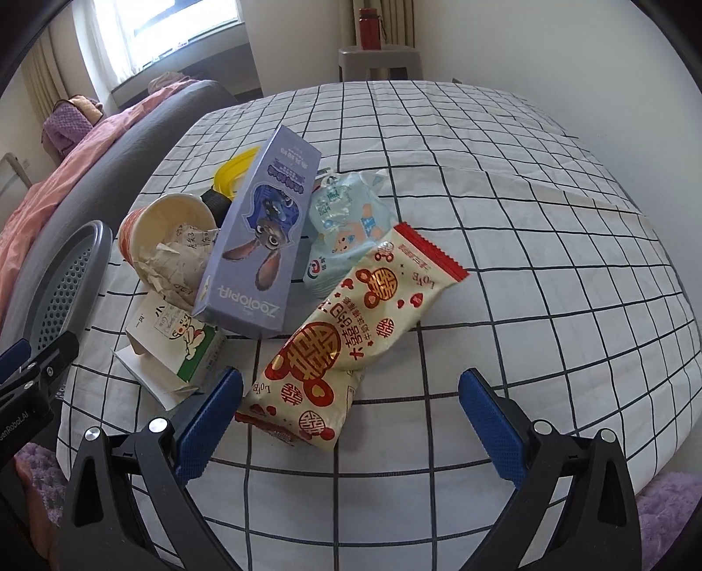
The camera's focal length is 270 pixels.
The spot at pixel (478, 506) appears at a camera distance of 92 mm.
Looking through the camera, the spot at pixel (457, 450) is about 111 mm away.
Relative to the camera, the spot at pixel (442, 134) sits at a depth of 270 mm.
